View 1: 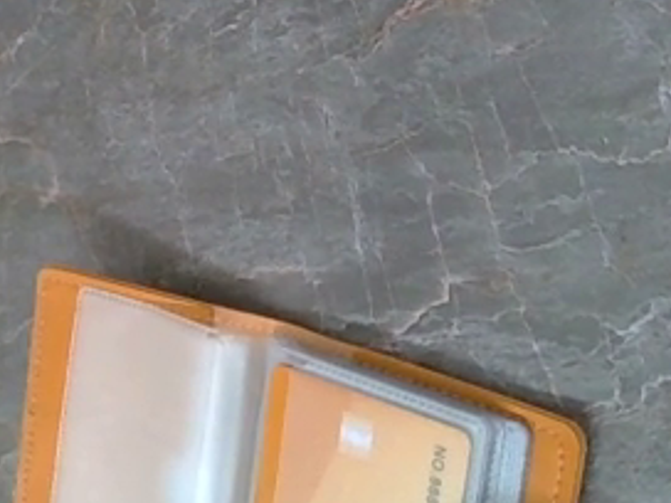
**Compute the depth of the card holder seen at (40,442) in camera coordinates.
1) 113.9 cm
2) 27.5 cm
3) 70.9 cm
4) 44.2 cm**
2

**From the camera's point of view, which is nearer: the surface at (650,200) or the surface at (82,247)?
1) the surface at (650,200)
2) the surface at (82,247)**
1

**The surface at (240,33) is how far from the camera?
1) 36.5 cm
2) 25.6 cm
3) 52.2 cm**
2

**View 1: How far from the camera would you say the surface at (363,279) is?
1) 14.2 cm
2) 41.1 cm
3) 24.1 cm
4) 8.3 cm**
3

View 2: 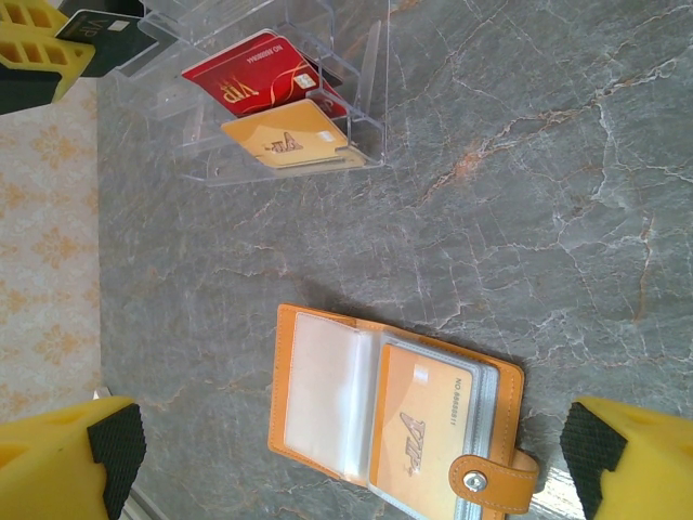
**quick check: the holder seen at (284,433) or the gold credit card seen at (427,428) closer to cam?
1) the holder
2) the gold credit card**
2

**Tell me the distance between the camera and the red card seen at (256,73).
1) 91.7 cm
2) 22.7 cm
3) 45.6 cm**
2

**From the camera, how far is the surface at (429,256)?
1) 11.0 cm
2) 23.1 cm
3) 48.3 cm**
2

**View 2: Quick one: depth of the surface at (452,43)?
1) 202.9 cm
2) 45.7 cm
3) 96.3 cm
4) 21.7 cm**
4

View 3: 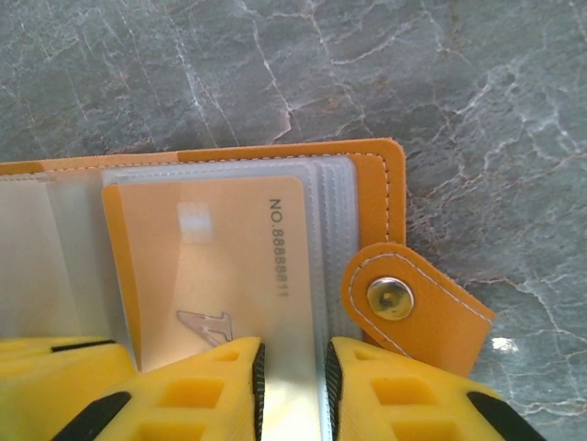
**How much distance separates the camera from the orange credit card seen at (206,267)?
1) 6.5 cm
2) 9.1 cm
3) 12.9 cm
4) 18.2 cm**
2

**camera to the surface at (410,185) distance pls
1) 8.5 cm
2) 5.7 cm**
1

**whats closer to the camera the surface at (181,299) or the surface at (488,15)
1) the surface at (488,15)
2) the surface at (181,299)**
1

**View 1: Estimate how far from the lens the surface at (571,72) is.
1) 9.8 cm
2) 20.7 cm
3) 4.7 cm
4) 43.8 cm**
2

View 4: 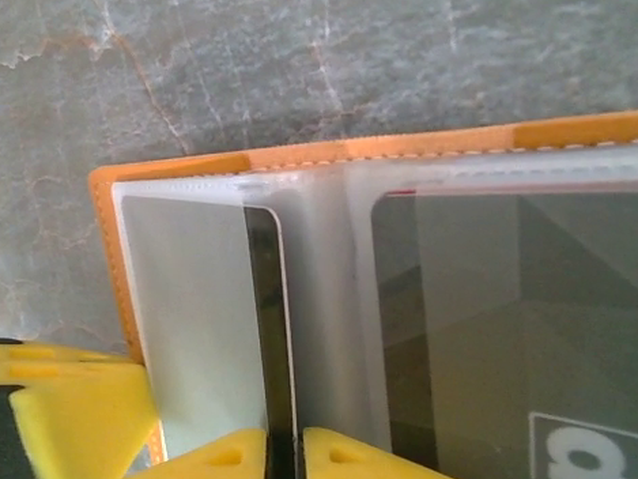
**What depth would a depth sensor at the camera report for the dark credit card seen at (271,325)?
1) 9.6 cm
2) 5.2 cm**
1

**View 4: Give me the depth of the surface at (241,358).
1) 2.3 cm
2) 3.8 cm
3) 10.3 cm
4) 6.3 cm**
3

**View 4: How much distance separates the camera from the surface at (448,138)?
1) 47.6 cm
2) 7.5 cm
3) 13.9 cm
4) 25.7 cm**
2

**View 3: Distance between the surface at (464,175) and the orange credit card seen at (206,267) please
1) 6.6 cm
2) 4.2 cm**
1

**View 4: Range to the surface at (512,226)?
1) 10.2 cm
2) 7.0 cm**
2

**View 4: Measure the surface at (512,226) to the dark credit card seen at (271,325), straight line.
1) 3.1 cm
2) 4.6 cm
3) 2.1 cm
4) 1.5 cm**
2

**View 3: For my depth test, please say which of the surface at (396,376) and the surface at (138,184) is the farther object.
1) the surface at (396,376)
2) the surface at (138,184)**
2

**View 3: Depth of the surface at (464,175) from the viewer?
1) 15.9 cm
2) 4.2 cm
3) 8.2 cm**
3

